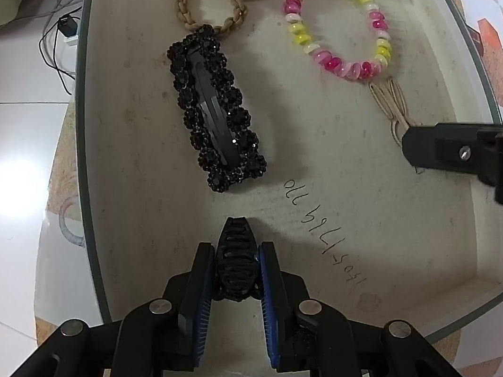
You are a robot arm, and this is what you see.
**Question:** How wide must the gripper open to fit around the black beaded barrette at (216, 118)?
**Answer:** 28 millimeters

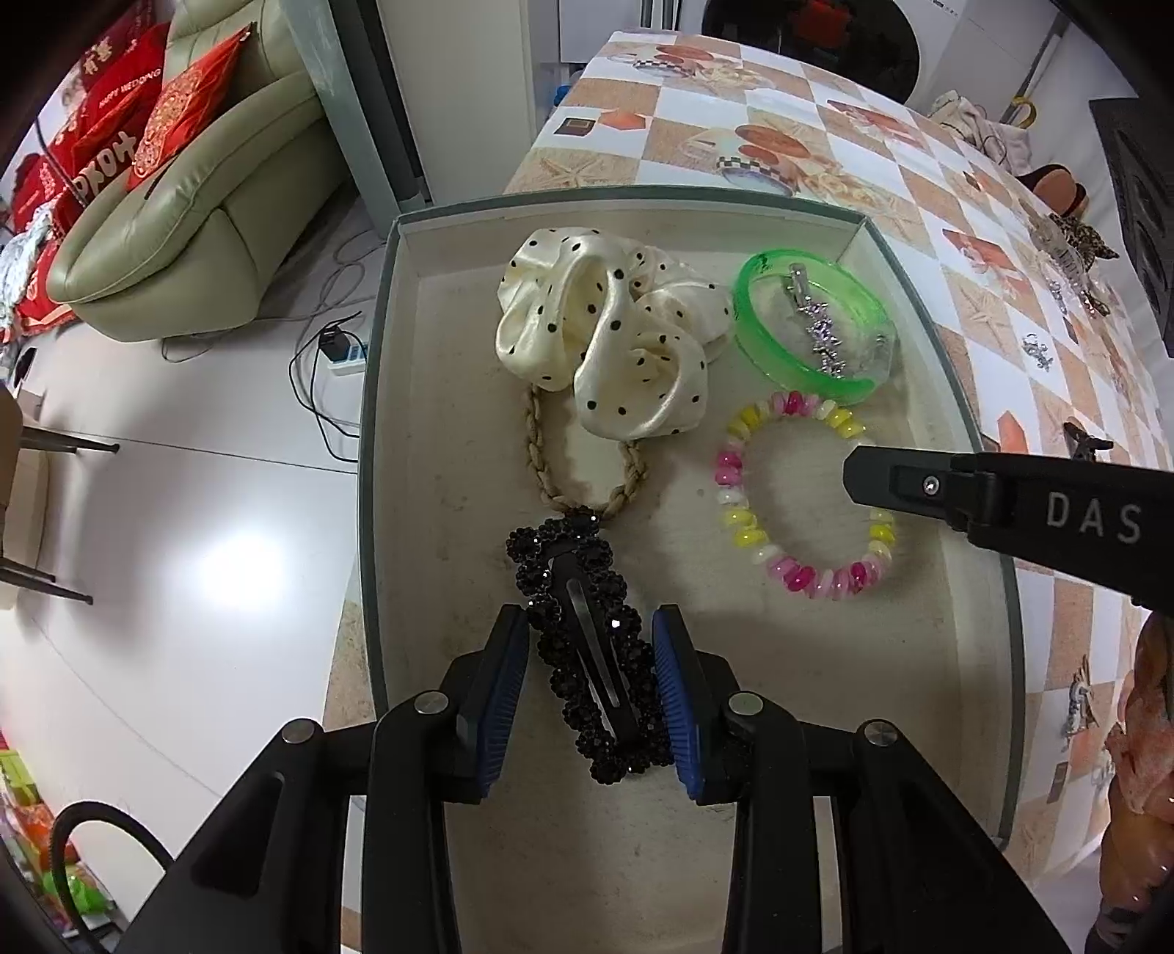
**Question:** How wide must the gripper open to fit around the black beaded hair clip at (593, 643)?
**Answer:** 27 millimeters

